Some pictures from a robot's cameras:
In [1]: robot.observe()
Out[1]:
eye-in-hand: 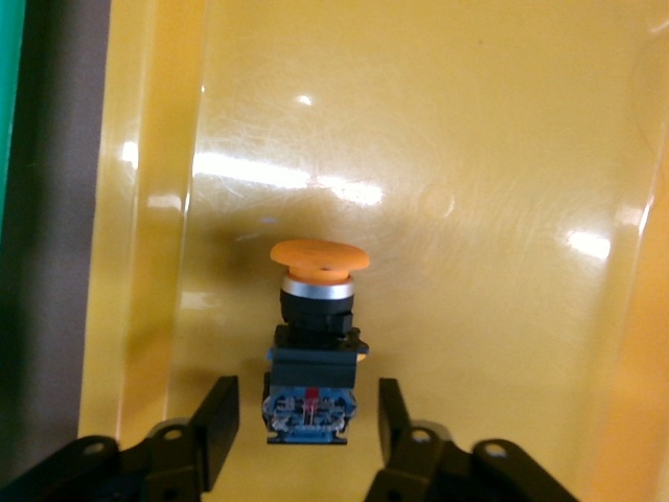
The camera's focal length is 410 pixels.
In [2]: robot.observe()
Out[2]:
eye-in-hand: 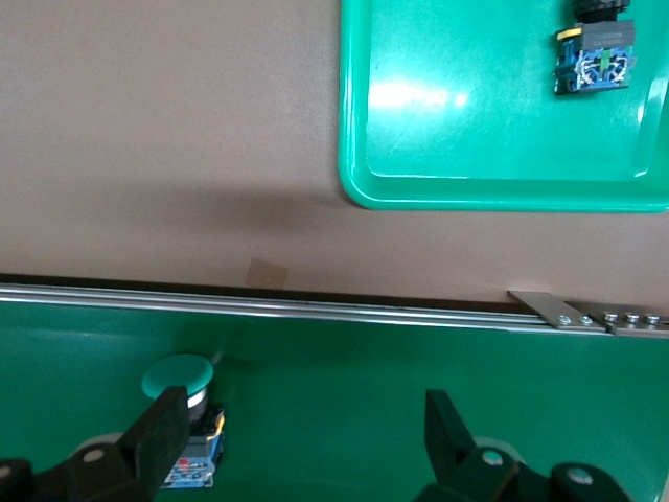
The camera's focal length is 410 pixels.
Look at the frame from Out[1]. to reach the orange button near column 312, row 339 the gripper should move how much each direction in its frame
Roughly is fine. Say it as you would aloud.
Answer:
Right one millimetre, then up twenty-six millimetres, then back three millimetres
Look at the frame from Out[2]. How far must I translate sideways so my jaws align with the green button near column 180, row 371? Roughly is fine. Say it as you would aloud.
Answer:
Left eighty-four millimetres
